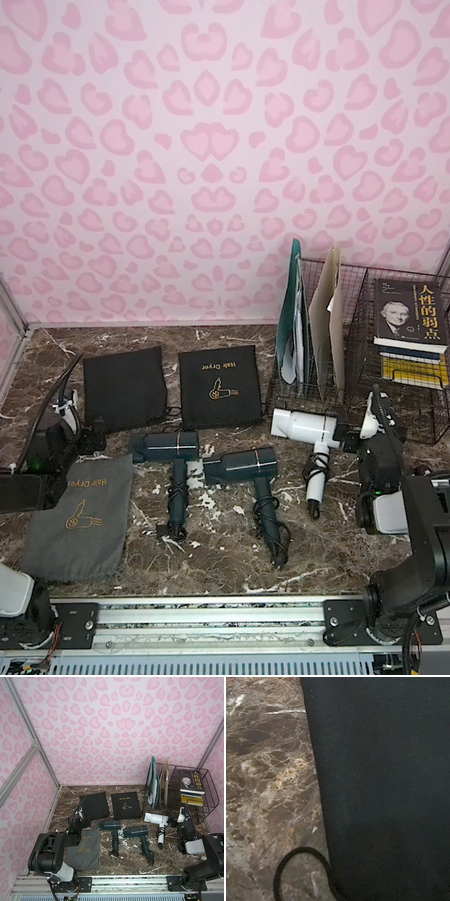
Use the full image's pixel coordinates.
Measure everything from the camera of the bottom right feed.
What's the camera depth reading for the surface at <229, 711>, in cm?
22.8 cm
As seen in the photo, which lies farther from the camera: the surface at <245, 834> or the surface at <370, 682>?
the surface at <370, 682>
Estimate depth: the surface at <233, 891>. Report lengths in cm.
15.8 cm
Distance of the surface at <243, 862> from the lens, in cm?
16.5 cm
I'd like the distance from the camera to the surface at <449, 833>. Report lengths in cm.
14.7 cm
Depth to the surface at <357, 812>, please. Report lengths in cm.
15.6 cm
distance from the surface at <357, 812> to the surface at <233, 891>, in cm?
9.0 cm
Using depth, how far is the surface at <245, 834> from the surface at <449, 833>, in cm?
13.4 cm
